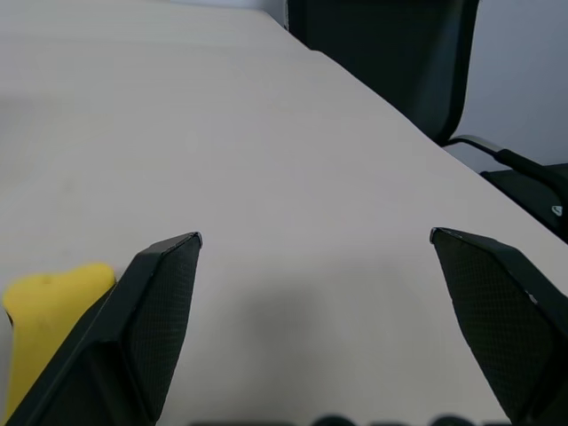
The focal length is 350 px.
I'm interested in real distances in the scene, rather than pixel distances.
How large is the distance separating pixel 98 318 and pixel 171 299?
0.020 m

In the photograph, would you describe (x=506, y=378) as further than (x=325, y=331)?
No

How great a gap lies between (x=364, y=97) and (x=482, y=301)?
35.3 centimetres

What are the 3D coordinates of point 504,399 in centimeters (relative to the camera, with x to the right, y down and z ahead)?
(4.5, 3.8, 7.0)

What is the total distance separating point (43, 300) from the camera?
0.117 m

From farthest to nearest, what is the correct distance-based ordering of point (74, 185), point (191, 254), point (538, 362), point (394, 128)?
point (394, 128)
point (74, 185)
point (191, 254)
point (538, 362)

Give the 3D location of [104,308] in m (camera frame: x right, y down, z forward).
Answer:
(-0.032, 0.017, 0.063)

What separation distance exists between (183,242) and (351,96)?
0.342 m

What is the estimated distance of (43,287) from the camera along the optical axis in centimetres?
12.1

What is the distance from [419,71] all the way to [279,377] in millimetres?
827

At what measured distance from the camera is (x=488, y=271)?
7.6 centimetres

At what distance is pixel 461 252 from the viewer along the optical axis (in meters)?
0.088

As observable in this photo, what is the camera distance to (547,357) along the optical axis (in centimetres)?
6.0

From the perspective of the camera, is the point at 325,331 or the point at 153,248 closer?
the point at 153,248

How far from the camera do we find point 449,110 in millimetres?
833

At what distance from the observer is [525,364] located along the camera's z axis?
2.56 inches

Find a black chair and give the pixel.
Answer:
(390, 53)

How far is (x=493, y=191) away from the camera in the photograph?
250 millimetres
